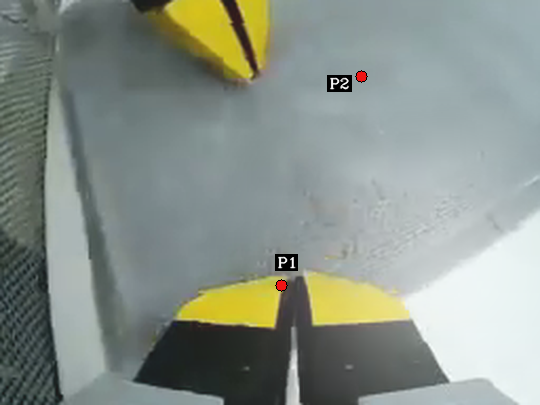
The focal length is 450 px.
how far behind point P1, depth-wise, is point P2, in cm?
8.2 cm
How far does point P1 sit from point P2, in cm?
11.9 cm
